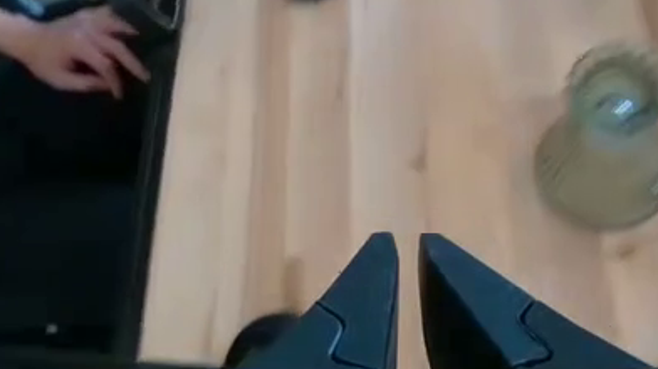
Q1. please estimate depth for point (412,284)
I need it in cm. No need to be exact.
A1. 29 centimetres

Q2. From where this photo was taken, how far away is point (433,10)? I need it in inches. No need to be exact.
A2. 14 inches

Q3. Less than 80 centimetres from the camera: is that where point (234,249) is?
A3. Yes

